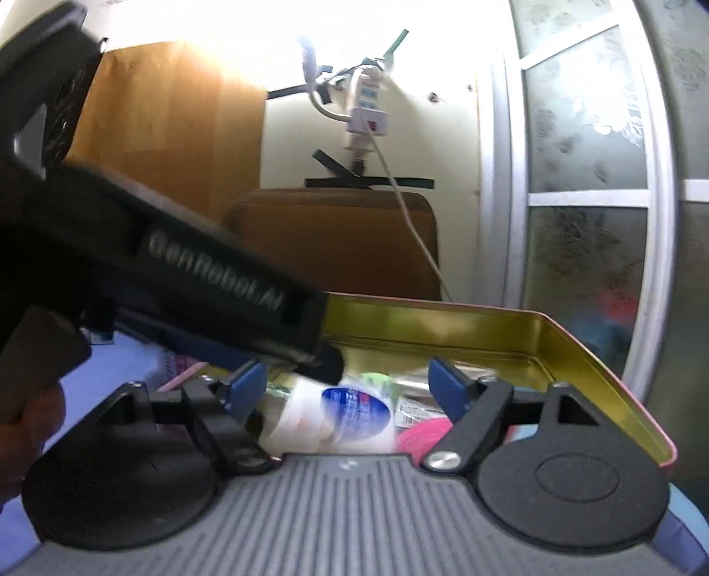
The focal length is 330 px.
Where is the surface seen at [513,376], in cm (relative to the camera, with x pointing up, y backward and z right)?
(-10.4, -33.2, 19.1)

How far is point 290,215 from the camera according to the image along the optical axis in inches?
19.80

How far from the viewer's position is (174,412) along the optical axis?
0.080m

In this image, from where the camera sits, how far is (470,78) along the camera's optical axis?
539mm

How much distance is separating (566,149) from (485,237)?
9.04 inches

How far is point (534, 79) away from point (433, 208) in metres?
0.321

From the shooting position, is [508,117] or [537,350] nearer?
[537,350]

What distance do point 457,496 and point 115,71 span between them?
0.740 m

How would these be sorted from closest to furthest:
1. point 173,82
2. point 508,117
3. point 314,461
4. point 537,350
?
point 314,461 → point 537,350 → point 173,82 → point 508,117

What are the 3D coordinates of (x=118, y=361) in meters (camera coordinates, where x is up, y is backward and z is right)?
(-0.092, -0.327, -0.275)

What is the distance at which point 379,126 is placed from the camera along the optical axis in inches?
18.71

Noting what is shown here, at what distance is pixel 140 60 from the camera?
0.423 m

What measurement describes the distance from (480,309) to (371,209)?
239 millimetres

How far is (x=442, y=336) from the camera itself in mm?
396

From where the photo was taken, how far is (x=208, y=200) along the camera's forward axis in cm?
50.3

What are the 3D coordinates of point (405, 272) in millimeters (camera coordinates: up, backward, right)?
(22, -542, 99)

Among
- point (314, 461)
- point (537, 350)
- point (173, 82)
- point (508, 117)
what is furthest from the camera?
point (508, 117)

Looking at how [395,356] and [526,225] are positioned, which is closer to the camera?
[395,356]

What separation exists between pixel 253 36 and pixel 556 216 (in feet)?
1.990

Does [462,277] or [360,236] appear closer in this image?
[360,236]

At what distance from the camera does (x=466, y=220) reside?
0.588 metres

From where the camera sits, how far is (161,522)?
36mm

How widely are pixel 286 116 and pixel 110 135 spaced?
33.5cm
